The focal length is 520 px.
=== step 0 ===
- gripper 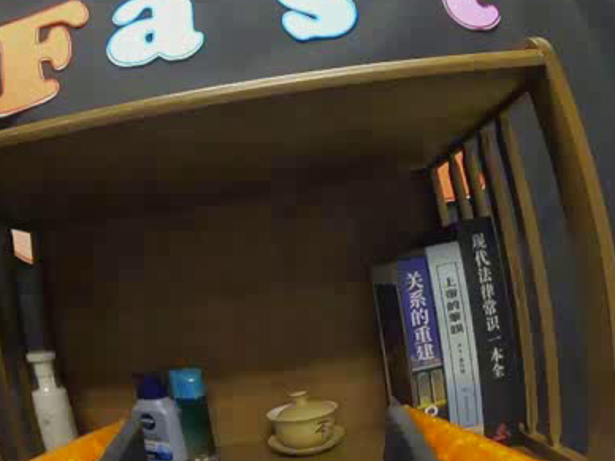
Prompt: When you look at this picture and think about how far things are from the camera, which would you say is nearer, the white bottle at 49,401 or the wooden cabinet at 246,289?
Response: The white bottle

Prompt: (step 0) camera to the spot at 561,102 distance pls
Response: Approx. 35.4cm

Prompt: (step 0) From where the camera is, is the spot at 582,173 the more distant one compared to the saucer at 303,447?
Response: No

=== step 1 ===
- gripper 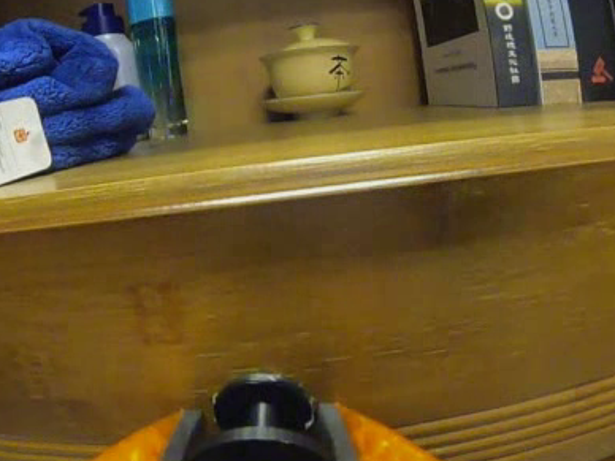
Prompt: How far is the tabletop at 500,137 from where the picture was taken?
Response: Approx. 15.1cm

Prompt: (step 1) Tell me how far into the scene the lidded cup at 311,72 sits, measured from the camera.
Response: Approx. 40.0cm

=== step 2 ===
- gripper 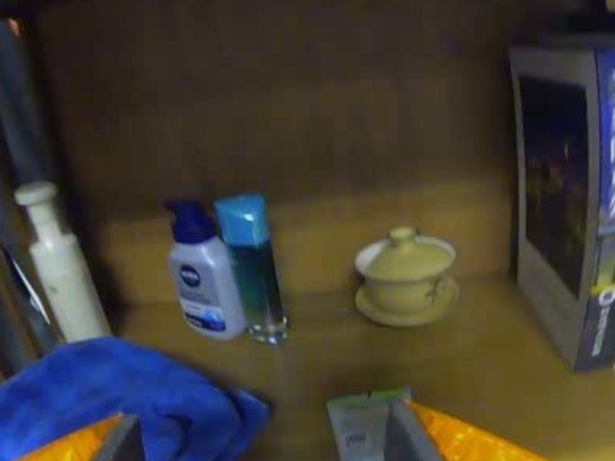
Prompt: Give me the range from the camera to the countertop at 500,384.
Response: Approx. 34.6cm

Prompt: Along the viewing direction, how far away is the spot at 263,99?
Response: Approx. 45.7cm

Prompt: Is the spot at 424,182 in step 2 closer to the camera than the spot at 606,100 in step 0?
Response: Yes

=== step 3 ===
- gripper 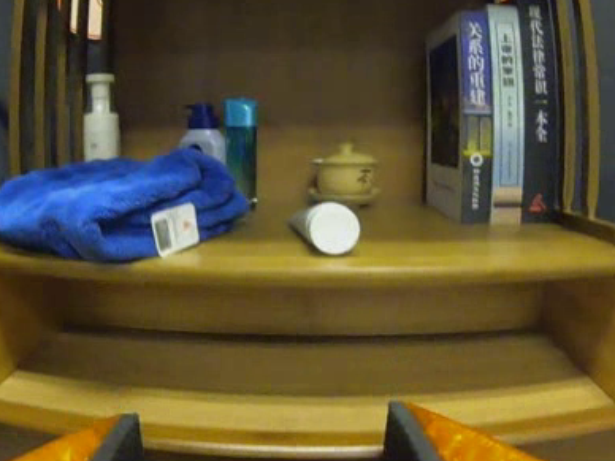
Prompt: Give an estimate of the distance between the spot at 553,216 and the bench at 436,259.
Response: Approx. 22.8cm

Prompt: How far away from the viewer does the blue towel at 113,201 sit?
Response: Approx. 32.7cm

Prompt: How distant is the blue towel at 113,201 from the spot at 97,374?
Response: Approx. 18.0cm

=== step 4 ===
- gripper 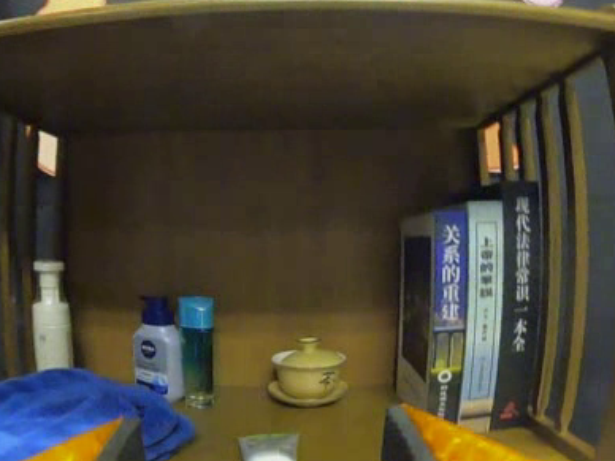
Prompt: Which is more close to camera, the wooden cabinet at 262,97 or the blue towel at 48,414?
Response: The blue towel

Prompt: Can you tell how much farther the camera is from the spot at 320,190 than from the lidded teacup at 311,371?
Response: Approx. 11.2cm

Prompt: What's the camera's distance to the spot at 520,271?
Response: Approx. 46.8cm

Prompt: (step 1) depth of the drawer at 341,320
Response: Approx. 15.3cm

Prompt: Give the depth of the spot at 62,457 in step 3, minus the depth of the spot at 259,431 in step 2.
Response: -19.2cm

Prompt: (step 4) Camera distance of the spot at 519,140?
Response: Approx. 52.4cm

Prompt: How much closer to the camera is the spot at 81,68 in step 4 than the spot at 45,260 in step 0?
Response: 28.1cm

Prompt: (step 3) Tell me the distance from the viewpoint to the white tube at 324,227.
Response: Approx. 38.5cm

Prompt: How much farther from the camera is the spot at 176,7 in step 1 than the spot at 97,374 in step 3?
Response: 7.0cm

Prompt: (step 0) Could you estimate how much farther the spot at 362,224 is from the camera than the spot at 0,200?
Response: Approx. 22.6cm

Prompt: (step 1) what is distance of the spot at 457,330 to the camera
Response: Approx. 15.7cm

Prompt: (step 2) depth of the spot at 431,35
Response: Approx. 42.2cm

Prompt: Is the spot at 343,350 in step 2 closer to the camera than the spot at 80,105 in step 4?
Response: Yes

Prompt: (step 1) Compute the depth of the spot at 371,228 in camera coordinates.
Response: Approx. 15.6cm

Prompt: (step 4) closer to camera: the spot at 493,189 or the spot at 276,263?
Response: The spot at 493,189

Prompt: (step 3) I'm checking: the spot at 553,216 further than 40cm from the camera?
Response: Yes

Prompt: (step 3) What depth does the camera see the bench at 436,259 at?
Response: Approx. 37.7cm

